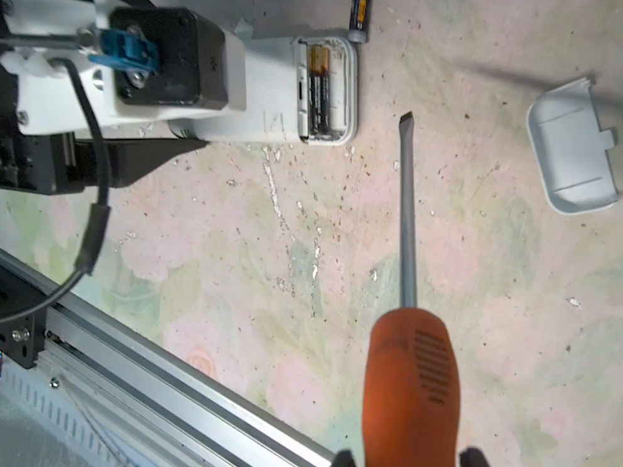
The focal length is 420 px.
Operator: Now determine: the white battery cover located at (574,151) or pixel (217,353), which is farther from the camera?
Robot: pixel (217,353)
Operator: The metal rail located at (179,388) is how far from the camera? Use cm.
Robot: approximately 36.2 centimetres
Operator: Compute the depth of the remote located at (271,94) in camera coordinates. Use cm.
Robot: approximately 25.3 centimetres
